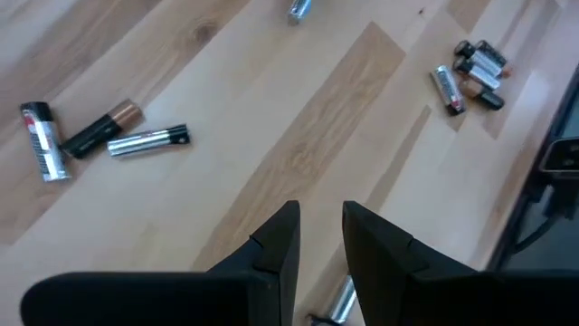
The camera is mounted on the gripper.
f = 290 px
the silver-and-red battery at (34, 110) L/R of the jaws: left
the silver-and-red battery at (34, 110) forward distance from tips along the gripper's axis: 8.3 cm
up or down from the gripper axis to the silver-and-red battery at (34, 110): up
